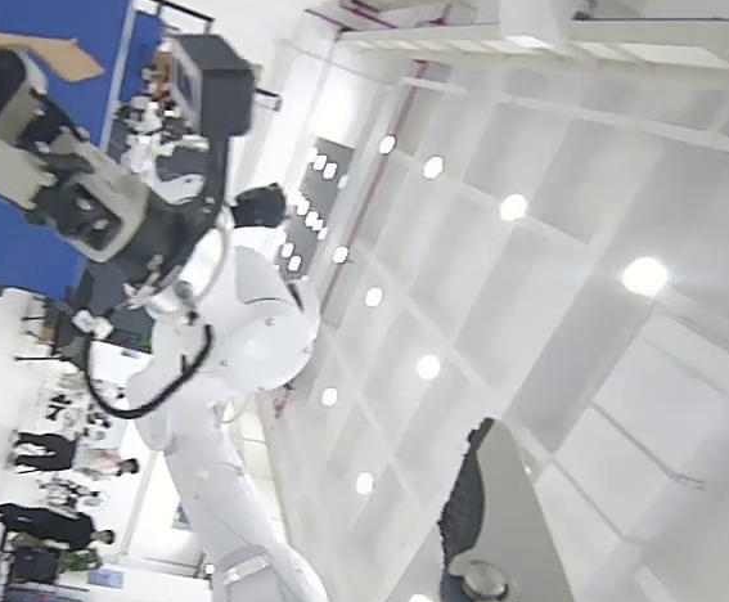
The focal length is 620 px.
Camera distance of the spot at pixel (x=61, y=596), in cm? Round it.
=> 556 cm.
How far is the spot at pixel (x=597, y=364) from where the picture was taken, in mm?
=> 5665 mm.
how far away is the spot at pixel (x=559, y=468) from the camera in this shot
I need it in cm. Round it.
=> 536 cm.
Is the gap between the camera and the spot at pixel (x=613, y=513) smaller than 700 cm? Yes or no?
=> Yes.
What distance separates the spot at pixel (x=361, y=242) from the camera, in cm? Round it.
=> 902 cm.
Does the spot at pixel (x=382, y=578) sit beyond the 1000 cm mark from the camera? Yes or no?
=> No.
